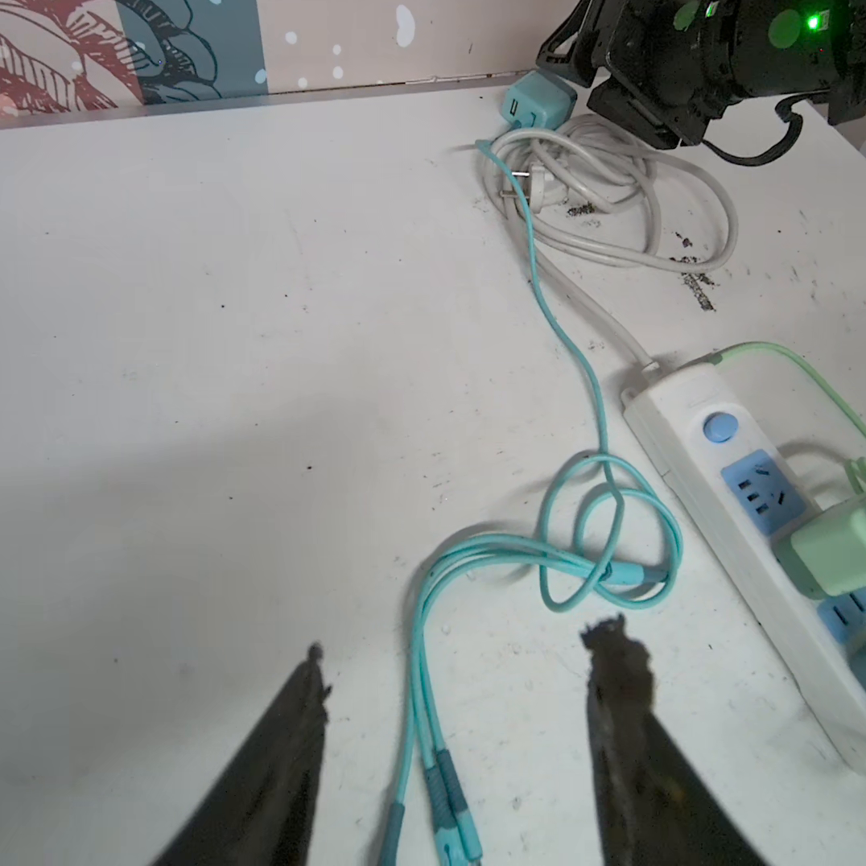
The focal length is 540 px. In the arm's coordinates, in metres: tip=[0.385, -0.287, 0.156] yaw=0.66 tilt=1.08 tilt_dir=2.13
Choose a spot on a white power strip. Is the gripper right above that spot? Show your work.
White power strip: pixel (699, 402)
Where the gripper would land: (374, 736)
Error right in the image ≈ 0.158 m
Error up in the image ≈ 0.138 m
Image right, in the arm's axes = (cos(yaw), sin(yaw)) = (cos(0.66), sin(0.66)) = (0.790, 0.613)
Image up, in the arm's axes = (-sin(yaw), cos(yaw)) = (-0.613, 0.790)
Move = error right · image right + error up · image up = 0.158 · (0.790, 0.613) + 0.138 · (-0.613, 0.790) = (0.040, 0.206) m
Target = tip + move = (0.385, -0.287) + (0.040, 0.206) = (0.425, -0.081) m
Distance to move = √(0.040² + 0.206²) = 0.210 m
Lined up (within 0.02 m)? 0.210 ≥ 0.02, so no
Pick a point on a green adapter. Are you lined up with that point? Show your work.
Green adapter: pixel (844, 549)
Where the gripper would land: (374, 736)
Error right in the image ≈ 0.181 m
Error up in the image ≈ 0.057 m
Image right, in the arm's axes = (cos(yaw), sin(yaw)) = (cos(0.66), sin(0.66)) = (0.790, 0.613)
Image up, in the arm's axes = (-sin(yaw), cos(yaw)) = (-0.613, 0.790)
Move = error right · image right + error up · image up = 0.181 · (0.790, 0.613) + 0.057 · (-0.613, 0.790) = (0.108, 0.156) m
Target = tip + move = (0.385, -0.287) + (0.108, 0.156) = (0.493, -0.131) m
Distance to move = √(0.108² + 0.156²) = 0.190 m
Lined up (within 0.02 m)? 0.190 ≥ 0.02, so no
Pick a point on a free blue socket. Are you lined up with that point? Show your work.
Free blue socket: pixel (762, 494)
Where the gripper would land: (374, 736)
Error right in the image ≈ 0.181 m
Error up in the image ≈ 0.093 m
Image right, in the arm's axes = (cos(yaw), sin(yaw)) = (cos(0.66), sin(0.66)) = (0.790, 0.613)
Image up, in the arm's axes = (-sin(yaw), cos(yaw)) = (-0.613, 0.790)
Move = error right · image right + error up · image up = 0.181 · (0.790, 0.613) + 0.093 · (-0.613, 0.790) = (0.086, 0.184) m
Target = tip + move = (0.385, -0.287) + (0.086, 0.184) = (0.471, -0.103) m
Distance to move = √(0.086² + 0.184²) = 0.203 m
Lined up (within 0.02 m)? 0.203 ≥ 0.02, so no
